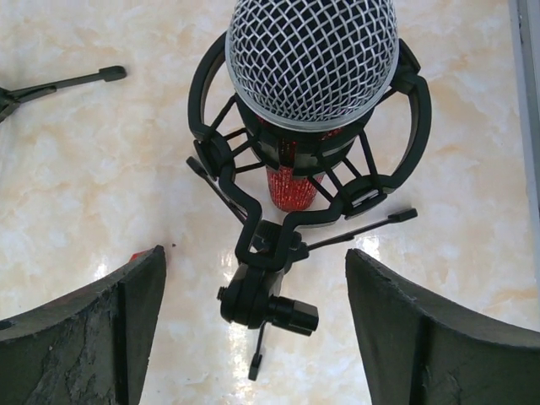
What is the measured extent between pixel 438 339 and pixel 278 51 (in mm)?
78

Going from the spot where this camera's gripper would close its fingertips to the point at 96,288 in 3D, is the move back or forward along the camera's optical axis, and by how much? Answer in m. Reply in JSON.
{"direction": "back", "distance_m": 0.050}

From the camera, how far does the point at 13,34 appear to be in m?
0.356

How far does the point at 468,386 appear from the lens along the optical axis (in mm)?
62

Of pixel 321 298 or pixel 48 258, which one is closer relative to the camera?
pixel 321 298

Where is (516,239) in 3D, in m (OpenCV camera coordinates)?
(0.205, 0.030, 0.302)

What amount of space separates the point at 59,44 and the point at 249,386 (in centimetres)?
37.0

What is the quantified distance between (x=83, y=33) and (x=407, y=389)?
1.299 feet

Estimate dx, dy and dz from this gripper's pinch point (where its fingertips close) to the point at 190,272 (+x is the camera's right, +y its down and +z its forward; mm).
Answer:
(-67, 42, 183)

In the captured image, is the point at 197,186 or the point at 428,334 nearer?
the point at 428,334

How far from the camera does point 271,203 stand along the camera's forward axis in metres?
0.323

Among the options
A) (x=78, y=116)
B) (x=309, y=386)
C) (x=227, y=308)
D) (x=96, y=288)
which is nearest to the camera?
(x=96, y=288)

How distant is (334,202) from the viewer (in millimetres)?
141

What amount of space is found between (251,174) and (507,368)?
296 mm

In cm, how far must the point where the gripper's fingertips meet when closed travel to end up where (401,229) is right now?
20.2

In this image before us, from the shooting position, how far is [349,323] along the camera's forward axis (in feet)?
1.034

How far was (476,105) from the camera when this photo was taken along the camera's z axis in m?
0.308

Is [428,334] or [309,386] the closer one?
[428,334]

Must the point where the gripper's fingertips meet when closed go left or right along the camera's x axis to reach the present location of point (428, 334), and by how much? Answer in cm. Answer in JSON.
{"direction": "right", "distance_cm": 3.9}

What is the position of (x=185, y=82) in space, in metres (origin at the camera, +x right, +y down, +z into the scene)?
(-0.078, -0.111, 0.336)

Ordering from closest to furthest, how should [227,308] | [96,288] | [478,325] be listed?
[478,325] → [96,288] → [227,308]

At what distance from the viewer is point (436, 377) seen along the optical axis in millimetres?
73

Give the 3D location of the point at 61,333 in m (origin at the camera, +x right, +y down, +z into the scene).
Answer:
(-0.041, 0.026, 0.070)

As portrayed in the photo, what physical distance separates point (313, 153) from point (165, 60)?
0.851 ft

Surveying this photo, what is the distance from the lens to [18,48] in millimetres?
355

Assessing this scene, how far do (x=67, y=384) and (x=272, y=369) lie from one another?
27.6 centimetres

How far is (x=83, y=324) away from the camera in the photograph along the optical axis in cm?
7.9
